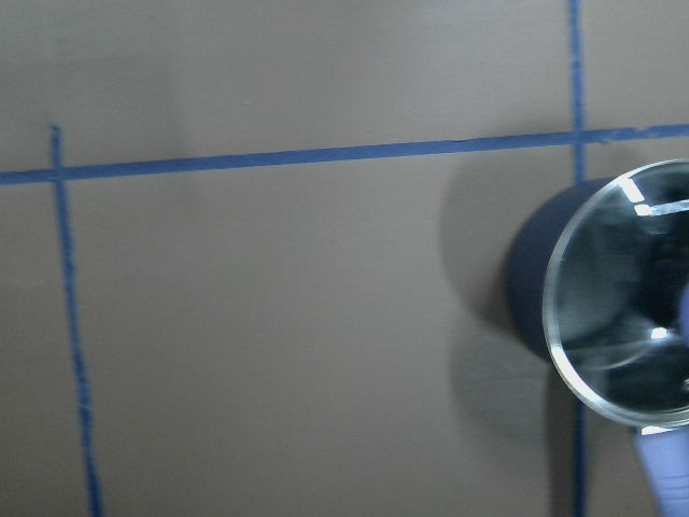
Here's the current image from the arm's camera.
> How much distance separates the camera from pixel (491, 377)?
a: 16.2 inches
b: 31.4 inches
a
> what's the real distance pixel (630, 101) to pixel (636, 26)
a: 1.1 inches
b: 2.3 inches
b
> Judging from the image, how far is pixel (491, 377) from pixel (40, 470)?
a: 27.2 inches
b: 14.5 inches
b
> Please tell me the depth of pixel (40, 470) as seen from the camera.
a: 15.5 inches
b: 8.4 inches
a
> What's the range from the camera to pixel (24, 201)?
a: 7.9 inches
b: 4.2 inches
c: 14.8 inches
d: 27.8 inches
c
